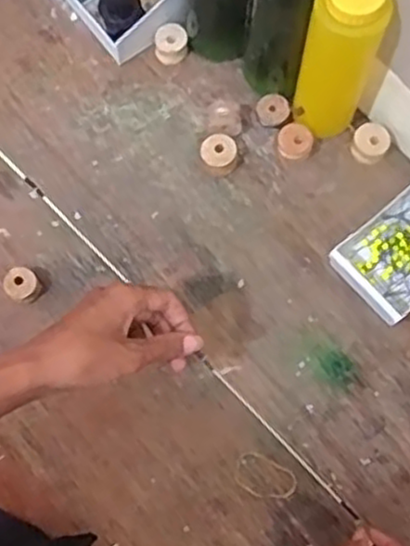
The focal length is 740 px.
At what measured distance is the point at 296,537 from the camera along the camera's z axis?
2.000 feet

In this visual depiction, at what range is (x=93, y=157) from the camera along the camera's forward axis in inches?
27.91

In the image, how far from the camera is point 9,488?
0.622 m

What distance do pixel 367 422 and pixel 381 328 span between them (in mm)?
84

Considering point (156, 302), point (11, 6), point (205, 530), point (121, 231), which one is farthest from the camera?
point (11, 6)

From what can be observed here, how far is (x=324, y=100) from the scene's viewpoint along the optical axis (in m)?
0.681

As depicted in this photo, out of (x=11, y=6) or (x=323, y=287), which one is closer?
(x=323, y=287)

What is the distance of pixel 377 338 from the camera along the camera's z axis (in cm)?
65.3

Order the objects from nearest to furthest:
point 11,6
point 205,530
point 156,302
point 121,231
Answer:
1. point 156,302
2. point 205,530
3. point 121,231
4. point 11,6

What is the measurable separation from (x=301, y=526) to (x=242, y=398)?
4.55 inches

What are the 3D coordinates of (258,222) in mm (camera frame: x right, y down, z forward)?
(50, -47, 690)

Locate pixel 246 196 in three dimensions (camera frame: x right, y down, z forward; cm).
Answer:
(3.9, -7.2, 69.7)

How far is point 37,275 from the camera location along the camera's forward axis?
0.673 m

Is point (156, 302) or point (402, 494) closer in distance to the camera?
point (156, 302)

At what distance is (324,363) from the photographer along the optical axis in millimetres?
650

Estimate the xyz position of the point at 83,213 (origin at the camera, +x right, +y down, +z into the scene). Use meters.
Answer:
(-0.114, -0.056, 0.694)

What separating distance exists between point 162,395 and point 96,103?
0.296 meters

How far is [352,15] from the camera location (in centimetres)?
55.2

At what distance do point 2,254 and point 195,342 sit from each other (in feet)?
0.764

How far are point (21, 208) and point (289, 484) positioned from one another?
35.0 cm

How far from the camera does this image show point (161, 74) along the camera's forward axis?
738 millimetres

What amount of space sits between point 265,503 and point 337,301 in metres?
0.187

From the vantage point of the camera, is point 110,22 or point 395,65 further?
point 110,22
